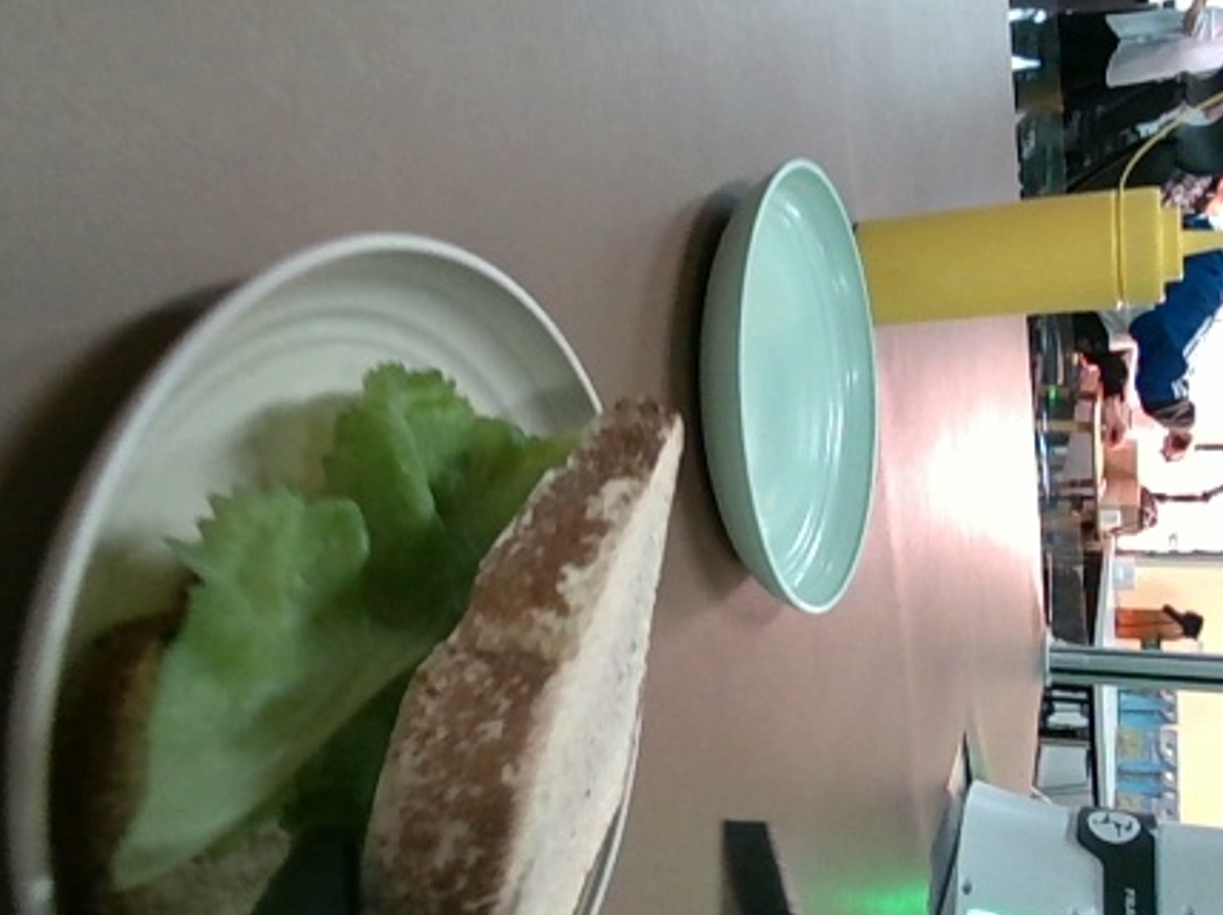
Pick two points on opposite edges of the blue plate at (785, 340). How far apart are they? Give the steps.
Real size: about 19.6 cm
Opposite edges: (789, 163), (789, 600)
Size in the image = 600 - 163 = 437 px
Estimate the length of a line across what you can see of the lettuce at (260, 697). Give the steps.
Real size: about 11.5 cm
Opposite edges: (162, 874), (440, 374)
Size in the image = sqrt((440 - 162)^2 + (874 - 374)^2) = 572 px
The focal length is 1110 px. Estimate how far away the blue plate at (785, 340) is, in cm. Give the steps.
Depth = focal length * real size / size in the image = 1110 * 19.6 / 437 = 49.8 cm
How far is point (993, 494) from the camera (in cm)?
114.5
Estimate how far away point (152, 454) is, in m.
0.20
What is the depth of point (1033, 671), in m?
1.42
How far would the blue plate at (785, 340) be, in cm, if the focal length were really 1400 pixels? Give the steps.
Depth = focal length * real size / size in the image = 1400 * 19.6 / 437 = 62.8 cm
